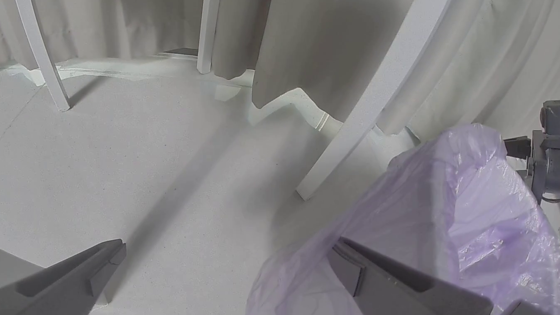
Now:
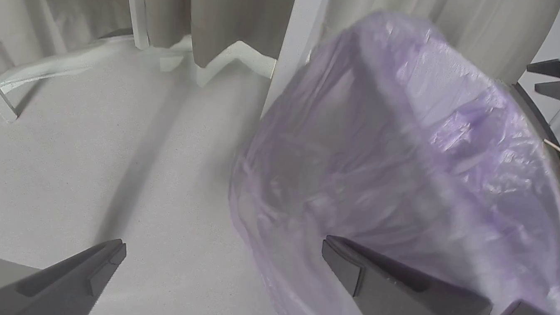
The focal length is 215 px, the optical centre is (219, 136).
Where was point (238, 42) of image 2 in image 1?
[297, 89]
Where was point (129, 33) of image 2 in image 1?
[193, 54]
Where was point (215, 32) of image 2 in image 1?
[279, 78]
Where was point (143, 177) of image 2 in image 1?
[178, 205]
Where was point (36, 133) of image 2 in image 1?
[84, 129]
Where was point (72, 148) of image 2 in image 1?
[116, 156]
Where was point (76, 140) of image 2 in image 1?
[121, 148]
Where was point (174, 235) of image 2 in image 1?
[194, 269]
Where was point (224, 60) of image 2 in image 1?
[279, 104]
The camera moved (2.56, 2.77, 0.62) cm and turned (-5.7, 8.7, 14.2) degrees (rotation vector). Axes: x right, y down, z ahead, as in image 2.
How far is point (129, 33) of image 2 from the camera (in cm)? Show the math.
Match in image 1: (193, 54)
Lens distortion: too large to triangulate
Estimated depth ~ 49.2 cm
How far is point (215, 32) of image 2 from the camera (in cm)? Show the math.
Match in image 1: (279, 78)
Lens distortion: too large to triangulate
Estimated depth ~ 38.7 cm
